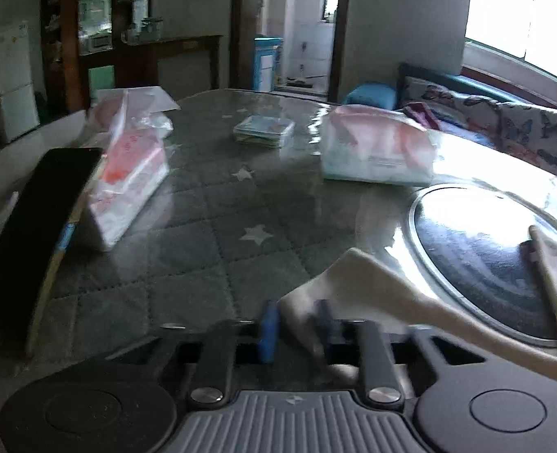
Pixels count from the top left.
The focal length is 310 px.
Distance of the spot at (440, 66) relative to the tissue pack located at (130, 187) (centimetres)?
198.7
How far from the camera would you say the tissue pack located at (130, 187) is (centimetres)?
21.5
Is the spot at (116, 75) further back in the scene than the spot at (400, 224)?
Yes.
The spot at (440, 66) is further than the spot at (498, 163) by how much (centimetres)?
111.0
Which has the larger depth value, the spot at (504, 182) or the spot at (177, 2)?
spot at (177, 2)
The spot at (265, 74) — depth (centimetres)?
307.4
